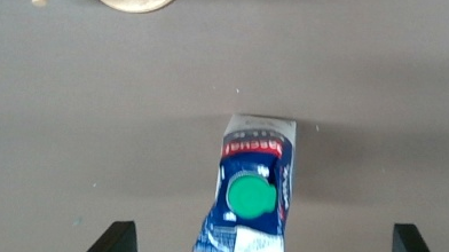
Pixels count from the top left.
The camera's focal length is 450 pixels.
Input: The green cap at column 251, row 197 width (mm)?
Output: Approximately 37 mm.
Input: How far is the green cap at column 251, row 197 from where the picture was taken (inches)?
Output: I'd say 13.0 in.
